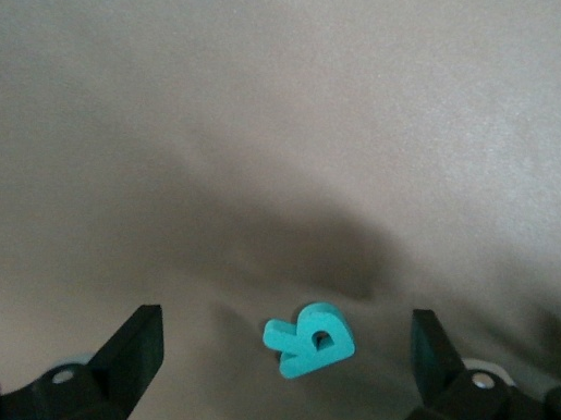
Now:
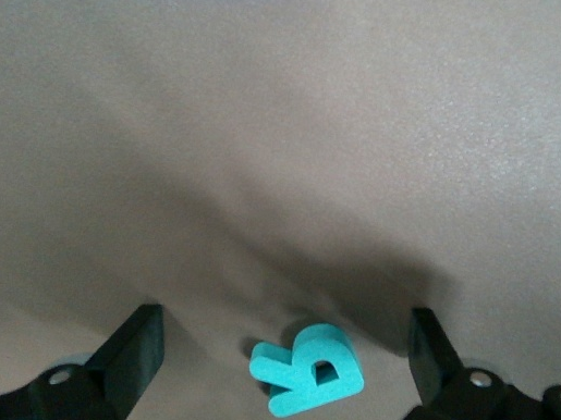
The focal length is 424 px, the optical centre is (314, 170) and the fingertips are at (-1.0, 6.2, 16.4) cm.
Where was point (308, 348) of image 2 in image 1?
[309, 321]
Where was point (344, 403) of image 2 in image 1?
[341, 366]
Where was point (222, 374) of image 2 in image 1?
[240, 344]
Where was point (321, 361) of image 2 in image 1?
[320, 332]
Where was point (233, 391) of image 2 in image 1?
[250, 358]
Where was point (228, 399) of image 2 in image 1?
[245, 363]
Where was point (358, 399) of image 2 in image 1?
[352, 363]
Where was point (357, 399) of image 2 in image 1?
[351, 363]
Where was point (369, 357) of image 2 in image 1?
[360, 326]
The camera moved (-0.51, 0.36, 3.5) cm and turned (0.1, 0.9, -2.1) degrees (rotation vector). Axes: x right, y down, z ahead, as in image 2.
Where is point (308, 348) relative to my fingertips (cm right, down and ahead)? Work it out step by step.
Same point in image 1: (309, 321)
Lens distortion: small
Corrected for the turn = (309, 321) rotated by (-0.1, -0.9, 2.1) degrees = (297, 321)
Disparity in y = 321 - 348 = -27 px
Pixels from centre = 321 - 170 = 151 px
Depth = (focal length * move down - pixels from centre * move ahead) / disparity = (424 * 0.36 - 151 * 3.5) / (-27) = (152.64 - 528.5) / (-27) = -375.86 / (-27) = 13.9 cm
Right of the camera = (x - centre x) * depth / focal length = (308 - 314) * 13.9 / 424 = -0.2 cm
Down from the camera = (y - centre y) * depth / focal length = (348 - 170) * 13.9 / 424 = 5.8 cm
Offset = (right, down, depth) - fingertips = (-0.2, 5.8, 13.9) - (-1.0, 6.2, 16.4) = (0.8, -0.4, -2.5) cm
If I closed now, would that point be between the fingertips? yes
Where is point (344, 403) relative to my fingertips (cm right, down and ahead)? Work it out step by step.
Same point in image 1: (341, 366)
Lens distortion: small
Corrected for the turn = (341, 366) rotated by (-0.1, -0.9, 2.1) degrees = (327, 367)
Disparity in y = 367 - 403 = -36 px
Pixels from centre = 367 - 170 = 197 px
Depth = (focal length * move down - pixels from centre * move ahead) / disparity = (424 * 0.36 - 197 * 3.5) / (-36) = (152.64 - 689.5) / (-36) = -536.86 / (-36) = 14.9 cm
Right of the camera = (x - centre x) * depth / focal length = (344 - 314) * 14.9 / 424 = 1.1 cm
Down from the camera = (y - centre y) * depth / focal length = (403 - 170) * 14.9 / 424 = 8.2 cm
Offset = (right, down, depth) - fingertips = (1.1, 8.2, 14.9) - (-1.0, 6.2, 16.4) = (2.1, 2.0, -1.5) cm
If I closed now, would that point be between the fingertips? no
